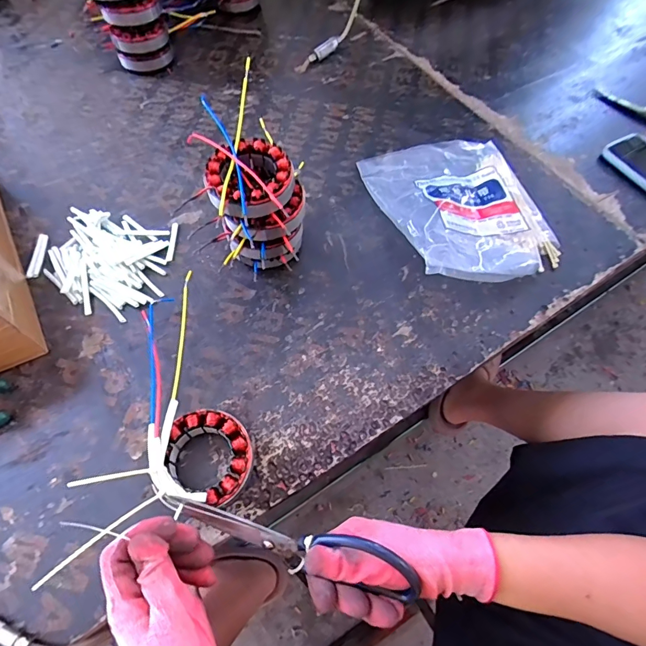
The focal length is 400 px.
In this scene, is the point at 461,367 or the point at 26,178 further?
the point at 26,178

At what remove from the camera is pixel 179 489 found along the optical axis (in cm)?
33.5

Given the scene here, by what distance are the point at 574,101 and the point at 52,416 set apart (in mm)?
867

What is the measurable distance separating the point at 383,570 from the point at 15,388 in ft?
1.280

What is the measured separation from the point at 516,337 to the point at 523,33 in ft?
2.250

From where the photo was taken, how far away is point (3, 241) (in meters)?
0.459

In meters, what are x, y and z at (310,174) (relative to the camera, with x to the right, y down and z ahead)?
(-0.018, -0.212, 0.570)

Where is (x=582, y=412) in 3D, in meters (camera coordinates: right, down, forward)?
(0.321, 0.111, 0.494)

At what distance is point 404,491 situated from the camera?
0.896 meters

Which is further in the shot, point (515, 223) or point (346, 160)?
point (346, 160)

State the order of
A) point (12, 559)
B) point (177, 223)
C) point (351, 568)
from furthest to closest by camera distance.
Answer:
point (177, 223), point (12, 559), point (351, 568)

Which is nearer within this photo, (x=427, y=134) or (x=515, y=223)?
(x=515, y=223)

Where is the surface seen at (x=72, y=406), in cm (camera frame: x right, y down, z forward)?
(-25.1, 8.4, 40.0)

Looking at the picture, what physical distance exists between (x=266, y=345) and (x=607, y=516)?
0.392 meters

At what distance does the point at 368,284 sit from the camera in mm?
486

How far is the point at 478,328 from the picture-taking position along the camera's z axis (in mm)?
456

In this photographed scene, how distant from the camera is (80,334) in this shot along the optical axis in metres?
0.438

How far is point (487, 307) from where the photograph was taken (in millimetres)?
469

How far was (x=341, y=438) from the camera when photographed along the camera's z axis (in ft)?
1.294

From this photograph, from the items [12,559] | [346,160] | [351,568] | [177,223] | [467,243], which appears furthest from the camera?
[346,160]

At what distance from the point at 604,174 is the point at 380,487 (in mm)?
722

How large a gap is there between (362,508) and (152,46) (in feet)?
3.115

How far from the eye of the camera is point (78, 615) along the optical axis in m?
0.321
